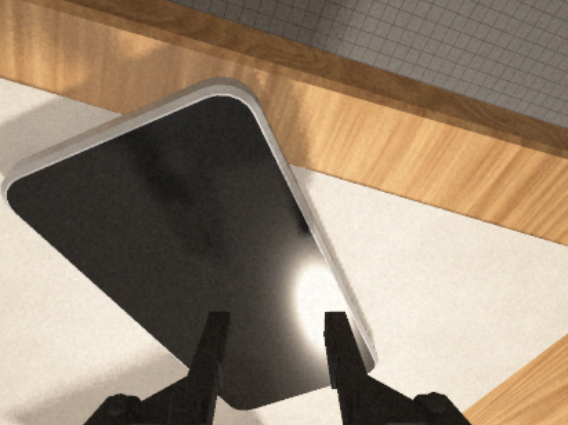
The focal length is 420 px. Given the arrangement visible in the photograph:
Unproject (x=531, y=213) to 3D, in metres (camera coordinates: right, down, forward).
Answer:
(0.088, 0.000, 0.149)

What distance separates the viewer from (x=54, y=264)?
137 millimetres

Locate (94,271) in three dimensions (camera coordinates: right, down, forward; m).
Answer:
(-0.059, 0.018, 0.129)

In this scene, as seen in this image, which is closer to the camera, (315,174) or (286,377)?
(315,174)

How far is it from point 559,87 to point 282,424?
2.847 ft

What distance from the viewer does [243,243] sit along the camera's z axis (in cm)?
12.9

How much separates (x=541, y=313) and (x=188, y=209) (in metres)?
0.168

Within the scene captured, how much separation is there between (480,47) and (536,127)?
0.700 m

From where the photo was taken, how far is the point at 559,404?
263 millimetres

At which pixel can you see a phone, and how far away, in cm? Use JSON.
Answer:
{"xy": [196, 235], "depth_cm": 12.5}

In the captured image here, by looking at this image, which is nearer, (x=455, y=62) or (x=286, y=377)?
(x=286, y=377)

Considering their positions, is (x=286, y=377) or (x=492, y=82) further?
(x=492, y=82)

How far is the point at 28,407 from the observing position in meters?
0.191

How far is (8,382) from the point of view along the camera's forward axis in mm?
177

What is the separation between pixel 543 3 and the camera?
2.299 ft

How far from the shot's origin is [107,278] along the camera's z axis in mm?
132

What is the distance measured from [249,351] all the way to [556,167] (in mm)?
128

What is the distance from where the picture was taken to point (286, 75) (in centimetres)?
10.6
